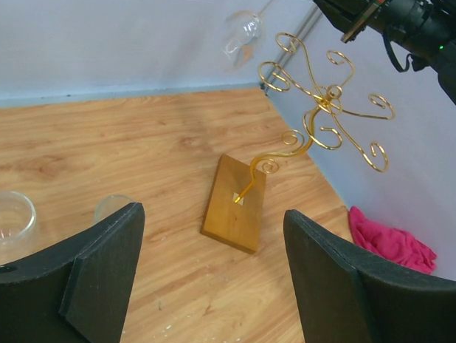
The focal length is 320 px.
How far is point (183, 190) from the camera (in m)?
0.669
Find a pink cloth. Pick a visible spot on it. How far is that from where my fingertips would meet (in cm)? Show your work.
Where the fingertips would meet: pixel (212, 212), depth ≈ 14.9 cm
Pink cloth: pixel (391, 242), depth ≈ 76.8 cm
Forward = object depth − fingertip depth = 76.8 − 14.9 = 61.9 cm
Right of the fingertips ≈ 43.2 cm
Down from the fingertips ≈ 15.2 cm
Distance = √(forward² + right² + down²) = √(61.9² + 43.2² + 15.2²) = 77.0 cm
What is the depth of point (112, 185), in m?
0.608
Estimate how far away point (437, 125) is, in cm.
71.6
